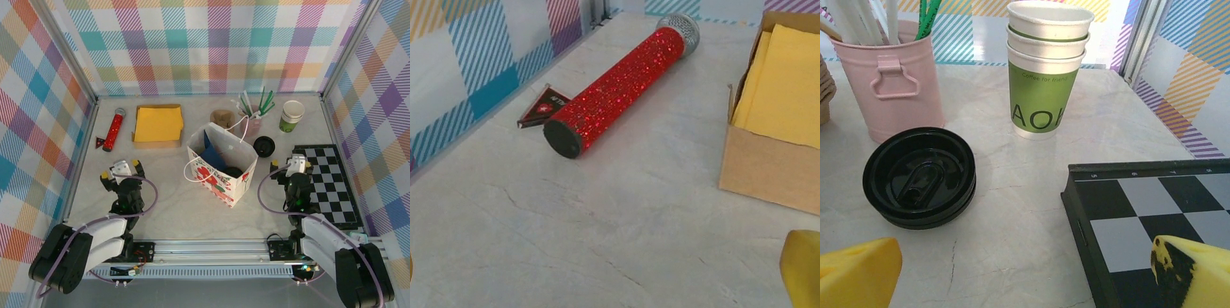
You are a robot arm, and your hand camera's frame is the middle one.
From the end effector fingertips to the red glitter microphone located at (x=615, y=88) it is 238 millimeters.
